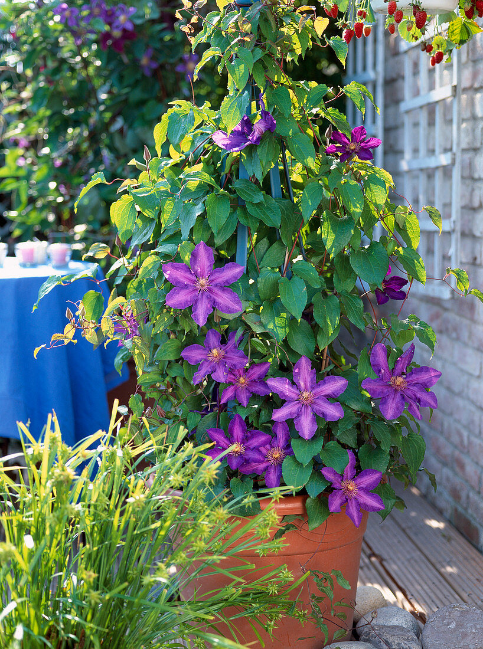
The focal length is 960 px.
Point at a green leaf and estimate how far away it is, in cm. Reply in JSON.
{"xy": [327, 315], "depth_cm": 158.3}
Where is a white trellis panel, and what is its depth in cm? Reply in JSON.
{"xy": [432, 159], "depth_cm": 254.2}
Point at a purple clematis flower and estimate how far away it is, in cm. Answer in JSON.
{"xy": [307, 397], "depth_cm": 156.8}
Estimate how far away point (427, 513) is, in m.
2.544
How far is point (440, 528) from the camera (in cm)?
243.9
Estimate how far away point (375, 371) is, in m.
1.612
